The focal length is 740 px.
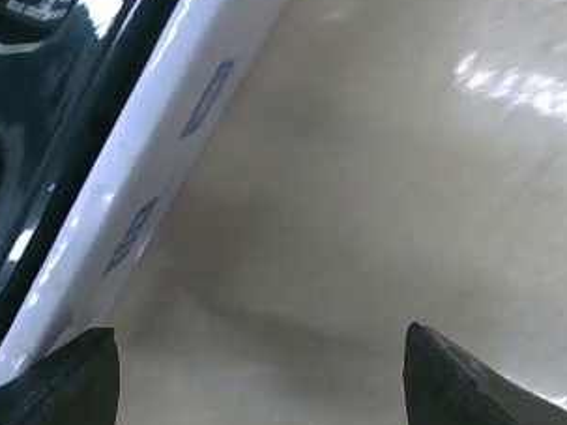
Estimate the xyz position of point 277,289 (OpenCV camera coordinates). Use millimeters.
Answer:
(-1, 18, 174)

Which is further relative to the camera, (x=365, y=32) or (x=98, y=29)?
(x=365, y=32)

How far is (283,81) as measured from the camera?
164mm

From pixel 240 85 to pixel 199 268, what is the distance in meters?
0.04

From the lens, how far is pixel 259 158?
16.8cm

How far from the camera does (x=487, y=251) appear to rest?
0.544 ft

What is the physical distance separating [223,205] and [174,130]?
53 millimetres

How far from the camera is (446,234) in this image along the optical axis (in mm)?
166

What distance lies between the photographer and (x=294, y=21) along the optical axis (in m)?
0.16

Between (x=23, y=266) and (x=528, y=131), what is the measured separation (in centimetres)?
10.7

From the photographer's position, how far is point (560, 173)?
161mm

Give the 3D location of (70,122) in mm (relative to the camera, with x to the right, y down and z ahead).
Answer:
(-33, -14, 114)

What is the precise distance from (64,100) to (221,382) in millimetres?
91

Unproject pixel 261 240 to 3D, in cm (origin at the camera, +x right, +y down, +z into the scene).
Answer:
(-0.5, 0.7, 17.2)

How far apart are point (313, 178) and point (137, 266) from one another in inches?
1.87

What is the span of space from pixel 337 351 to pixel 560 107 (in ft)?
0.24

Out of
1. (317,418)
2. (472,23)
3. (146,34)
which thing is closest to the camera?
(146,34)

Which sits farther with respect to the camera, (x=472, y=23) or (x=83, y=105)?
(x=472, y=23)

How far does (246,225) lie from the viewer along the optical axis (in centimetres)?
17.2

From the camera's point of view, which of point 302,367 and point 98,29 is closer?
point 98,29

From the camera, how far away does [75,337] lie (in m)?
0.13

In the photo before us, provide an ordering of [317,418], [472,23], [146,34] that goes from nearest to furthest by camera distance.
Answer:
1. [146,34]
2. [472,23]
3. [317,418]

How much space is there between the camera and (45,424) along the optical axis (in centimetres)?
9.9
